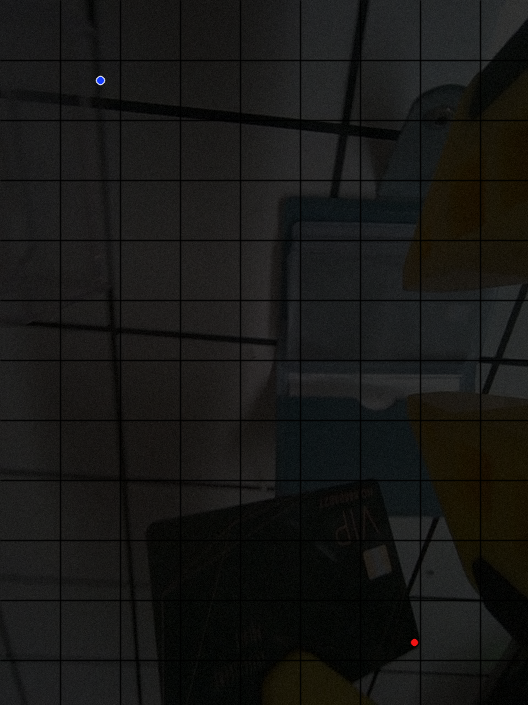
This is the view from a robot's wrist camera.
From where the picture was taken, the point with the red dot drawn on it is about 130 mm away.
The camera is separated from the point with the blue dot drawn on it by 169 mm.
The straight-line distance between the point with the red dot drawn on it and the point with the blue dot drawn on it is 226 mm.
